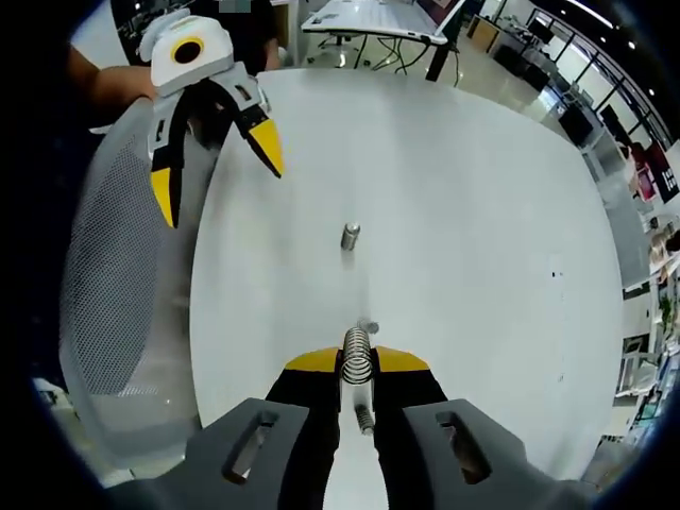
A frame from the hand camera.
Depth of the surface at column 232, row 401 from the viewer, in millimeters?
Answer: 194 mm
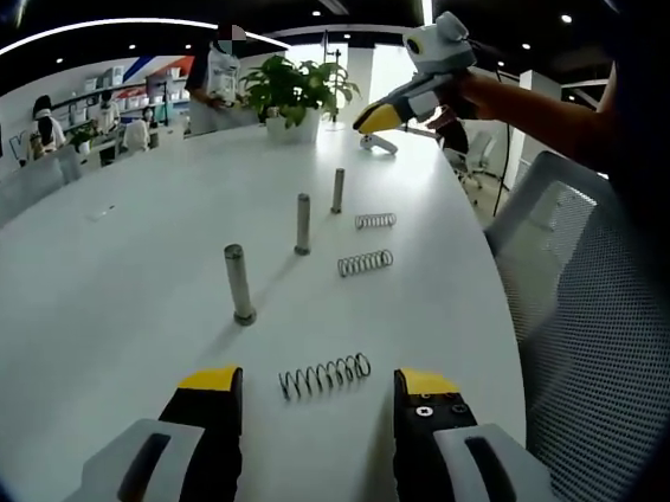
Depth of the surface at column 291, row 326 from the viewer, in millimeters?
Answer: 167 mm
